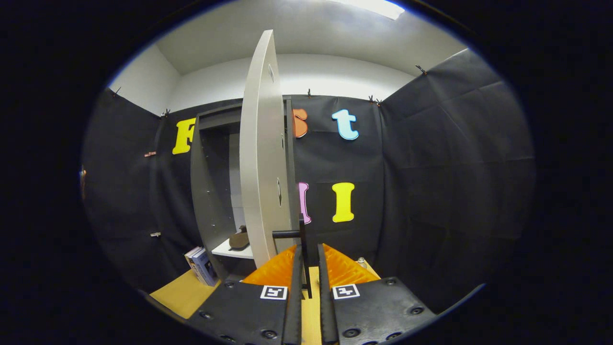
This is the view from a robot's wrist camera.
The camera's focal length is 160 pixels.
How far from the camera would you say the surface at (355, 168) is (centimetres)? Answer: I'd estimate 109.8 cm.
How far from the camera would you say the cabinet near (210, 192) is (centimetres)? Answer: I'd estimate 58.2 cm.
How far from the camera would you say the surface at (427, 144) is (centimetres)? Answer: I'd estimate 70.6 cm.
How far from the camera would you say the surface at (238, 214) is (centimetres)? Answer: I'd estimate 75.3 cm.
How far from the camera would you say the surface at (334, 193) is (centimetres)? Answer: I'd estimate 107.7 cm.
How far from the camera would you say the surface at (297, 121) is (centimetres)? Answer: I'd estimate 104.7 cm.
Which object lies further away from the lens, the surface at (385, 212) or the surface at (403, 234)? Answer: The surface at (385, 212), I'd say.
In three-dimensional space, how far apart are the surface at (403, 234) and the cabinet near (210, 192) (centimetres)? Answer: It comes to 120.1 cm.
